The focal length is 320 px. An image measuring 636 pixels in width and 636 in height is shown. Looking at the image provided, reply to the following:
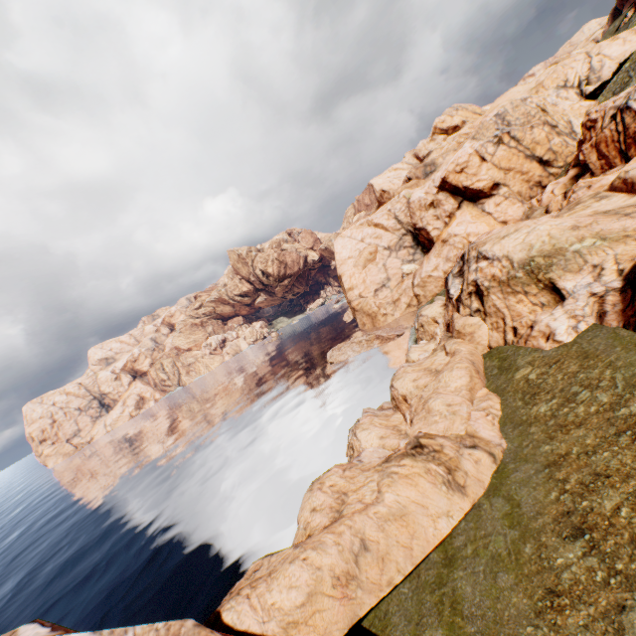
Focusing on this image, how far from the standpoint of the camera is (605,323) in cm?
1634

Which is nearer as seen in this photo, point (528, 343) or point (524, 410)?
point (524, 410)

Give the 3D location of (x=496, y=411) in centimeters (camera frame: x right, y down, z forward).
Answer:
(978, 515, 1744)

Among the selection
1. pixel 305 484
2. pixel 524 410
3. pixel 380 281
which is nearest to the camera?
pixel 524 410

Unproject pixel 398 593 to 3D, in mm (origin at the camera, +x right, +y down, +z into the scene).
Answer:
(3241, 11036, 12727)

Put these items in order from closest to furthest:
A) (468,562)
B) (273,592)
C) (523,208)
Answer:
(273,592), (468,562), (523,208)

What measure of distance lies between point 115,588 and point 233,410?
108 ft

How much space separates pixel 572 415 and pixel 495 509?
529 cm

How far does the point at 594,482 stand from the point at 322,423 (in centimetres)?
2437

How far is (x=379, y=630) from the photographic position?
1202cm

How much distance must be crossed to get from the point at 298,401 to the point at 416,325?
18.8m

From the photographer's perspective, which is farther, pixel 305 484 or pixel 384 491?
pixel 305 484

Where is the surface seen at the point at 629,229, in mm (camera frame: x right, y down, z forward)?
(18384, -5249, 18766)

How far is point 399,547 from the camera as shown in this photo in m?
11.9

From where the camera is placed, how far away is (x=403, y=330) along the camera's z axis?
48.2m

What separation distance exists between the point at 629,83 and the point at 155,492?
8936cm

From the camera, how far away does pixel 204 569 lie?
70.5 ft

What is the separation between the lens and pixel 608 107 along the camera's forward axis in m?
36.6

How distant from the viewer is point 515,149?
169ft

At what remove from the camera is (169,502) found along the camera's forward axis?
3462 cm

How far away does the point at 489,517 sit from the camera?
500 inches

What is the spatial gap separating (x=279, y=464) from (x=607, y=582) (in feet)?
81.4

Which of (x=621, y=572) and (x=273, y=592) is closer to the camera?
(x=621, y=572)
